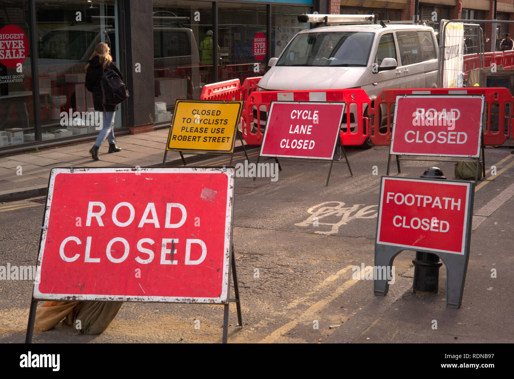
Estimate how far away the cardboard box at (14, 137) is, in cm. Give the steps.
Edge pixels: (5, 129), (23, 129)
Actual span: about 32.9 cm
Span in pixels = 23 - 5 = 18 px
Focal length: about 600 px
Depth = focal length * actual span / span in pixels = 600 * 32.9 / 18 = 1096.7 cm
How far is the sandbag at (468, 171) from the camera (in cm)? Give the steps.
Edge pixels: (454, 170), (482, 170)
Actual span: about 40.1 cm
Span in pixels = 482 - 454 = 28 px
Depth = focal length * actual span / span in pixels = 600 * 40.1 / 28 = 859.3 cm
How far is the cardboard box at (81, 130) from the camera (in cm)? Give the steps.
Edge pixels: (72, 131), (88, 129)
Actual span: about 30.5 cm
Span in pixels = sqrt((88 - 72)^2 + (131 - 129)^2) = 16 px
Depth = focal length * actual span / span in pixels = 600 * 30.5 / 16 = 1143.8 cm
